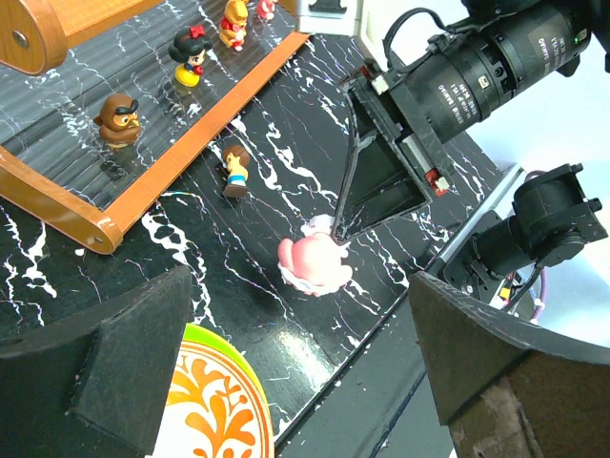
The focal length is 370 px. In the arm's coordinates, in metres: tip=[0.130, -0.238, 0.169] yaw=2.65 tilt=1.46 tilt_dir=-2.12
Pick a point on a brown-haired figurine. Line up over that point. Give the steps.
Brown-haired figurine: pixel (235, 156)
Where the gripper would land: (200, 366)
Offset right in the image ≈ -0.002 m
Offset up in the image ≈ 0.188 m
Image right, in the arm's axes = (cos(yaw), sin(yaw)) = (cos(2.65), sin(2.65)) = (-0.882, 0.472)
Image up, in the arm's axes = (-sin(yaw), cos(yaw)) = (-0.472, -0.882)
Move = offset right · image right + offset up · image up = -0.002 · (-0.882, 0.472) + 0.188 · (-0.472, -0.882) = (-0.087, -0.167) m
Target = tip + move = (0.130, -0.238) + (-0.087, -0.167) = (0.043, -0.405) m
Length of the move = √((-0.087)² + (-0.167)²) = 0.188 m
Lined up to begin with (within 0.02 m)? 0.188 ≥ 0.02, so no
